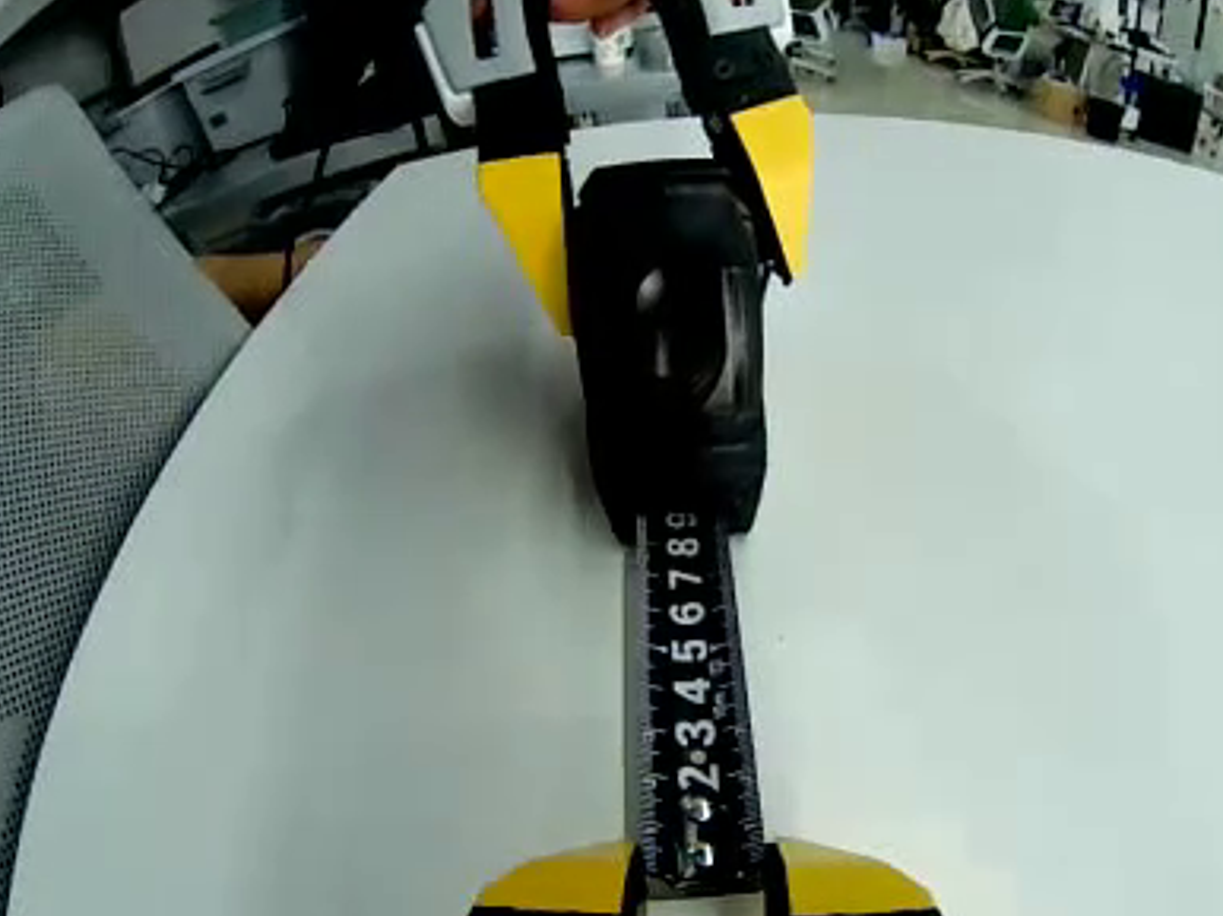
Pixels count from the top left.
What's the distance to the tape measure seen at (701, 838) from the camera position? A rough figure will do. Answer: 11 centimeters
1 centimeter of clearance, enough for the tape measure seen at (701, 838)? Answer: no
